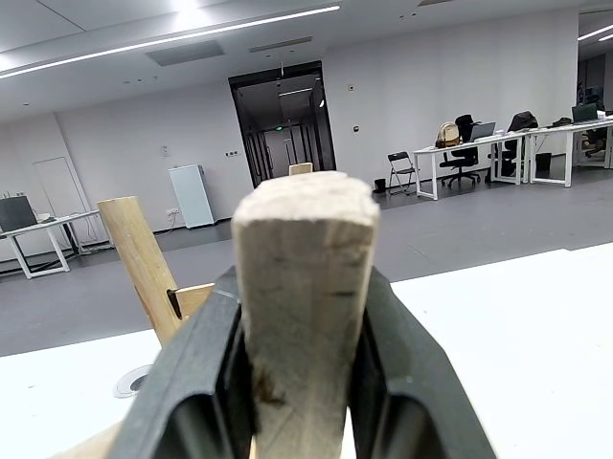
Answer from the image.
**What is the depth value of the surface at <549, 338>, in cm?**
29.3 centimeters

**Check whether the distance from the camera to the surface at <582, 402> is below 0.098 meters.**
No

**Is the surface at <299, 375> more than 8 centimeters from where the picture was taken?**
No

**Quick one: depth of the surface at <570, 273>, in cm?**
39.5 centimeters

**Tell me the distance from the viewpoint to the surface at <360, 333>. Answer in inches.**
2.5 inches

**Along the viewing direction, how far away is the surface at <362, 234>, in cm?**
5.6 centimeters

